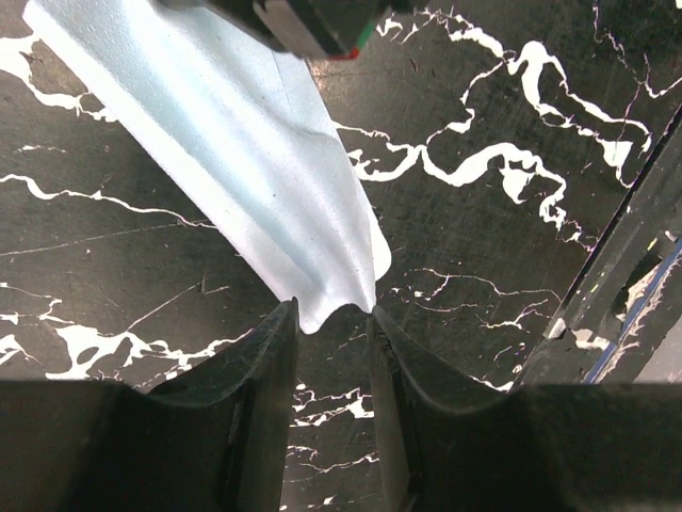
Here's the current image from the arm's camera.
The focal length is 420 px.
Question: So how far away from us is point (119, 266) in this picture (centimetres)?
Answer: Around 15.0 centimetres.

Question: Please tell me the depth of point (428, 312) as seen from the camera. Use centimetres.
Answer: Around 21.3 centimetres.

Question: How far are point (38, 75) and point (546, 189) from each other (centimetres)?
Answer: Around 20.8 centimetres.

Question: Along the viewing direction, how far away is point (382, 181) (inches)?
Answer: Around 6.8 inches.

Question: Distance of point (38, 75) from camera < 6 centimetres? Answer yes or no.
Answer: No.

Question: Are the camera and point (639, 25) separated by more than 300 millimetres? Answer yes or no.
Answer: No.

